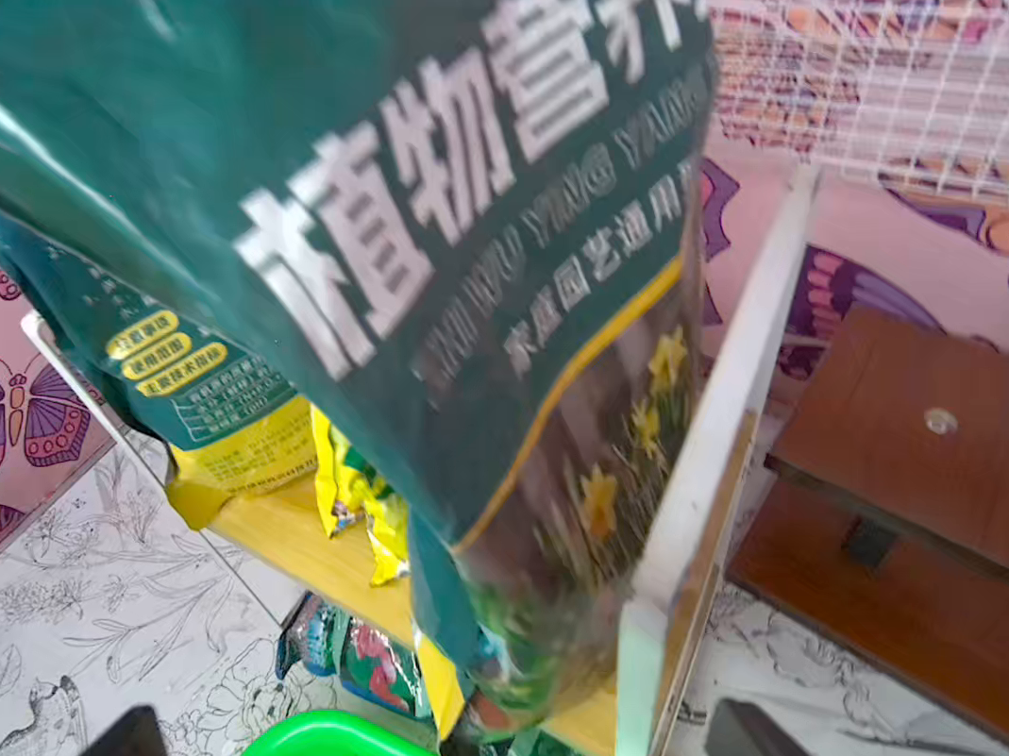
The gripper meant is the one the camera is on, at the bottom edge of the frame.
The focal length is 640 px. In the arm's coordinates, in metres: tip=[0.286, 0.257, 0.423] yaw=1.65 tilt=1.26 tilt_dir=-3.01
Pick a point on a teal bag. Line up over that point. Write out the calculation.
Teal bag: at (320, 71)
Where the gripper would land: below the picture
Offset right in the picture ~ -0.011 m
Offset up in the picture ~ 0.080 m
Picture right, in the arm's axes = (cos(yaw), sin(yaw)) = (cos(1.65), sin(1.65)) = (-0.079, 0.997)
Picture up, in the arm's axes = (-sin(yaw), cos(yaw)) = (-0.997, -0.079)
Move = offset right * picture right + offset up * picture up = -0.011 * (-0.079, 0.997) + 0.080 * (-0.997, -0.079) = (-0.079, -0.017) m
Target = tip + move = (0.286, 0.257) + (-0.079, -0.017) = (0.207, 0.240) m
Distance to move = sqrt((-0.079)**2 + (-0.017)**2) = 0.081 m
Lined up before moving (within 0.02 m)? 0.081 >= 0.02, so no
